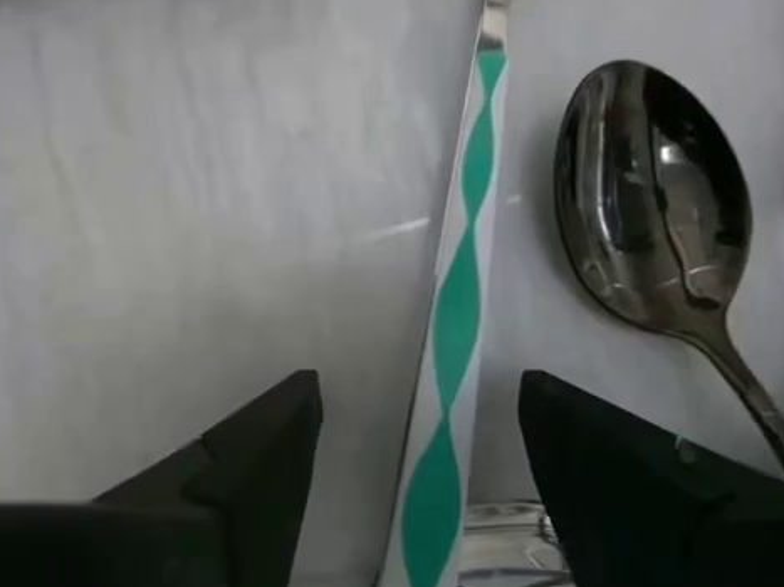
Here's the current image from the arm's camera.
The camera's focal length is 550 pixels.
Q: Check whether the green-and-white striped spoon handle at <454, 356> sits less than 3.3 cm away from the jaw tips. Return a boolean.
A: true
